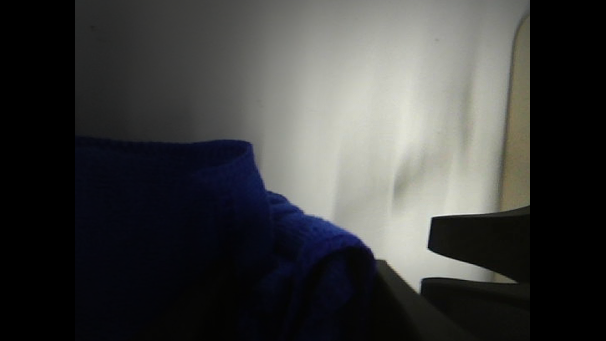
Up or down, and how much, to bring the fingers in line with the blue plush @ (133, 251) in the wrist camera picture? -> up: 13 mm
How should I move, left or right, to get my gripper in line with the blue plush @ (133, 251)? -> left
